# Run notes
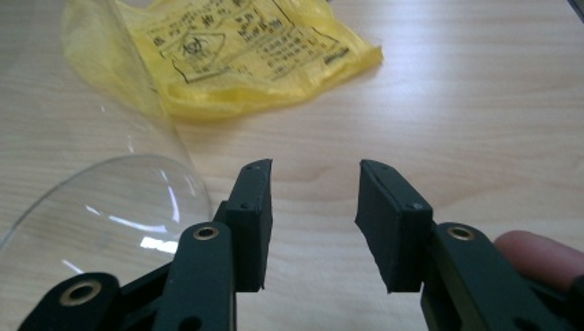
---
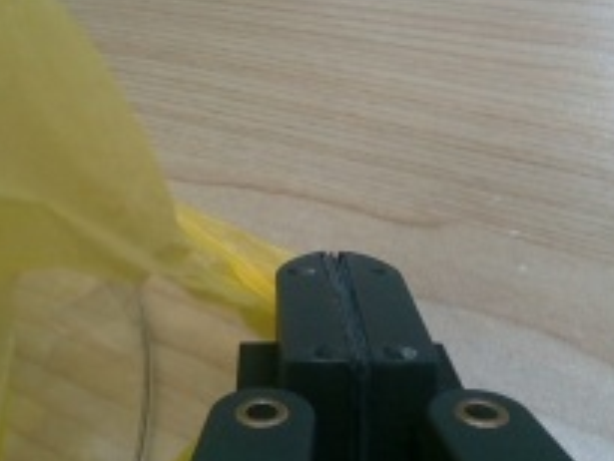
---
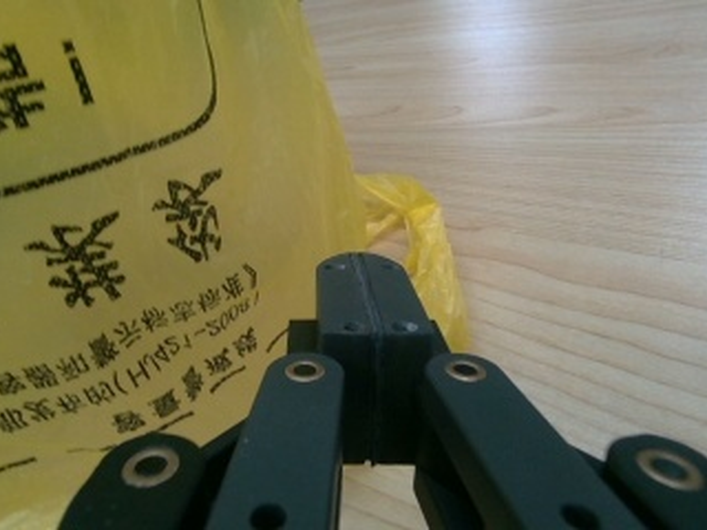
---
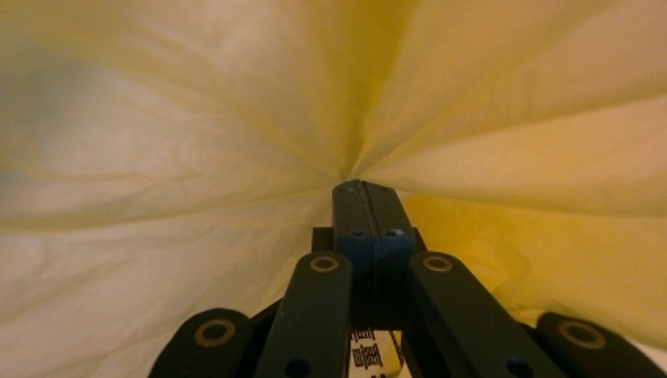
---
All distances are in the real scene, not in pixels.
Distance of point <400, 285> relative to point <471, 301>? 23 mm.
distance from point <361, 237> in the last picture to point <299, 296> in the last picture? 24 mm.
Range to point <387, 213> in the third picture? 223 mm.
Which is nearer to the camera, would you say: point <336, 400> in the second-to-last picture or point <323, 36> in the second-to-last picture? Point <336, 400> in the second-to-last picture.
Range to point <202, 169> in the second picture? 143 mm.
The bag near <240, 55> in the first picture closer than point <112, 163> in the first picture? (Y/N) N.
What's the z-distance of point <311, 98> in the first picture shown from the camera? 244 mm.
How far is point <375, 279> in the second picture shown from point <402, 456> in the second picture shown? 27 mm.
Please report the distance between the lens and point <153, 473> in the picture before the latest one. 56 mm.
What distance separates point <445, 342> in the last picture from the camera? 55 mm.
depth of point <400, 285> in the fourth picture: 82 mm.
